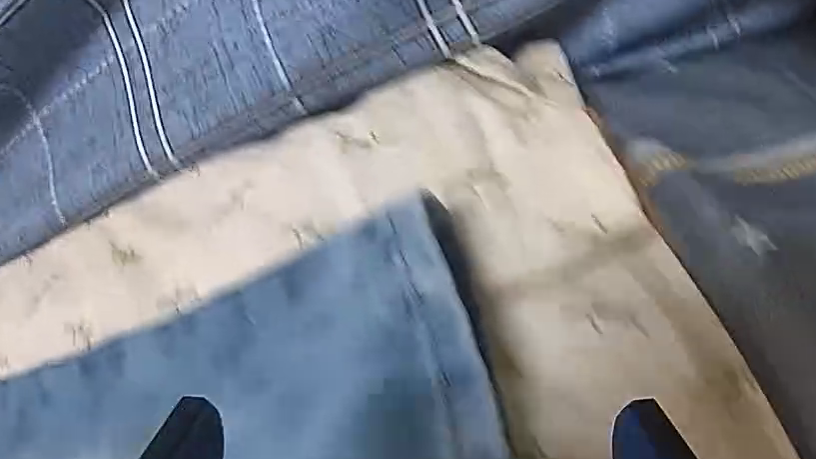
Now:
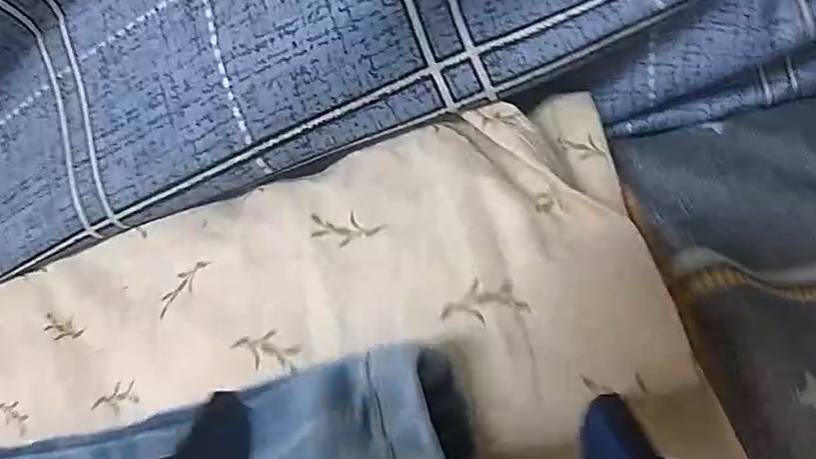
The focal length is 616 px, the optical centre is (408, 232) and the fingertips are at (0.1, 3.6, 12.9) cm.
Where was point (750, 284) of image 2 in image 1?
[695, 168]
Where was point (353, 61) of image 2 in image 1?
[368, 19]
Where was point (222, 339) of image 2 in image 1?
[269, 233]
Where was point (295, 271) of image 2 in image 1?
[327, 176]
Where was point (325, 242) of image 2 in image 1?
[351, 152]
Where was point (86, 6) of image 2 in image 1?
out of view
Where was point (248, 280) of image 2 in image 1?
[288, 188]
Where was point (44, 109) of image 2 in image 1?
[110, 77]
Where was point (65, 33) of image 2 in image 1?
[129, 13]
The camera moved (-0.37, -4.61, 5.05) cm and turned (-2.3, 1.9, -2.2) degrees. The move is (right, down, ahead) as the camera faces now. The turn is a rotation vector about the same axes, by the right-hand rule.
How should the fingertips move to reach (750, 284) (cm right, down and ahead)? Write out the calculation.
In image 1: (695, 168)
Lens distortion: too large to triangulate
Estimated depth: about 17.0 cm
Right of the camera: about 10.7 cm
Down from the camera: about 1.6 cm
Offset = (right, down, depth) - fingertips = (10.7, 1.6, 17.0) - (0.1, 3.6, 12.9) = (10.6, -2.0, 4.1) cm
Between the fingers? no
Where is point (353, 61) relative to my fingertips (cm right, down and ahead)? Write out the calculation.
In image 1: (368, 19)
Lens distortion: too large to triangulate
Estimated depth: about 20.5 cm
Right of the camera: about -1.9 cm
Down from the camera: about -5.9 cm
Offset = (right, down, depth) - fingertips = (-1.9, -5.9, 20.5) - (0.1, 3.6, 12.9) = (-2.0, -9.5, 7.6) cm
Between the fingers? no
